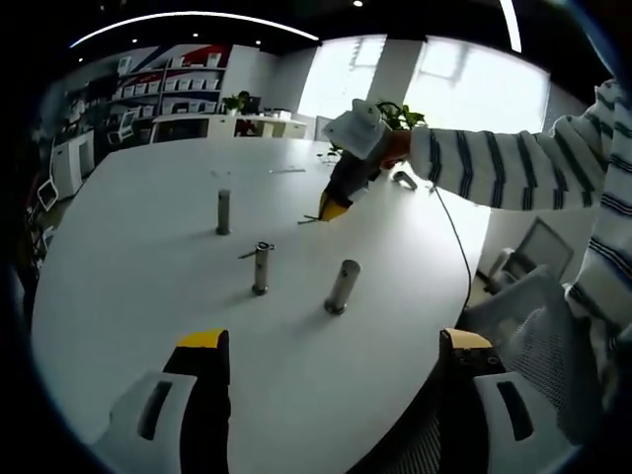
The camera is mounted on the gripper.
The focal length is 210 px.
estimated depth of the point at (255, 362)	6.1 inches
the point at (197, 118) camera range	81.3 inches
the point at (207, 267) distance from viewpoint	8.9 inches
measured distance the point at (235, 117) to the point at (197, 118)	22.7 inches
